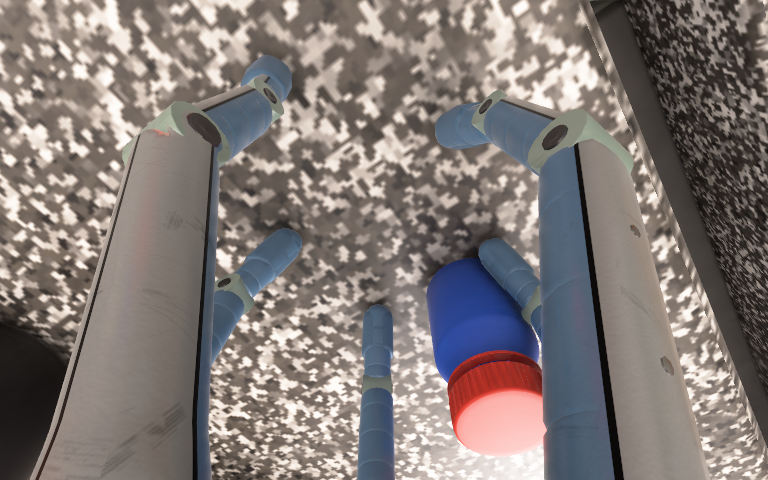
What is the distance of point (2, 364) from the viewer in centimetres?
19.9

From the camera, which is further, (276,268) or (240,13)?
(276,268)

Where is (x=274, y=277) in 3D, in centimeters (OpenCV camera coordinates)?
(-4.6, 1.6, 17.0)

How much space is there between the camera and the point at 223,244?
19.3 centimetres

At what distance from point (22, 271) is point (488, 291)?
223 mm

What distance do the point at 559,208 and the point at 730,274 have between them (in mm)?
453

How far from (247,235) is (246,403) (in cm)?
11.7

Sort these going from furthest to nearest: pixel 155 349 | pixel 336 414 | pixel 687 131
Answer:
pixel 687 131
pixel 336 414
pixel 155 349

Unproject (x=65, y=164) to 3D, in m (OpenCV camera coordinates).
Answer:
(-0.135, -0.032, 0.174)

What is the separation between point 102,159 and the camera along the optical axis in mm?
173

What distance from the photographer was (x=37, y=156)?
0.17 meters

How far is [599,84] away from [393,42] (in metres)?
0.08

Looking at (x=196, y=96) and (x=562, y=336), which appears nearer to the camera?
(x=562, y=336)

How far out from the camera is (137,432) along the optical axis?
39 millimetres

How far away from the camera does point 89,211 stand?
18.5 centimetres

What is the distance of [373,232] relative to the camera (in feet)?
0.62

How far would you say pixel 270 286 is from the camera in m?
0.20

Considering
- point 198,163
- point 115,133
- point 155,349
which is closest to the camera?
point 155,349

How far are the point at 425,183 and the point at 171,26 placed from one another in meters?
0.11

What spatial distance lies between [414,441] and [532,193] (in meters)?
0.18

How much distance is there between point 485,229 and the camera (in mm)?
188

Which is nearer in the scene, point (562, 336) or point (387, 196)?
point (562, 336)

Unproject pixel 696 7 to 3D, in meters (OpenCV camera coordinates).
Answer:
(0.177, -0.132, 0.232)
